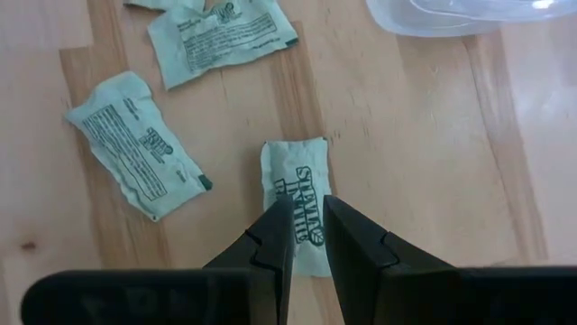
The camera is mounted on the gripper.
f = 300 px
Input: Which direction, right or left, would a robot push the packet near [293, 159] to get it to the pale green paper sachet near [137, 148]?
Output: Left
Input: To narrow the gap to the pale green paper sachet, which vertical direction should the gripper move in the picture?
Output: Up
